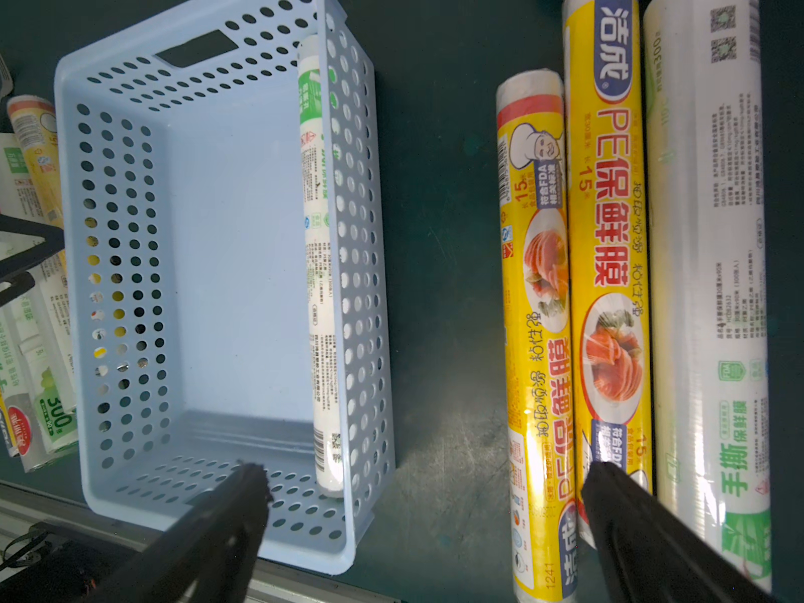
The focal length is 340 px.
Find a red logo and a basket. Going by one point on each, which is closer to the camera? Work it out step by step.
Red logo: at (19, 421), depth ≈ 37.1 cm
Basket: at (176, 97), depth ≈ 30.6 cm
Depths: 30.6 < 37.1
Answer: basket
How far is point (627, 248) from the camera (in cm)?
18.6
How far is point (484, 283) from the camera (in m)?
0.25
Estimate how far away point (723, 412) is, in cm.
16.7
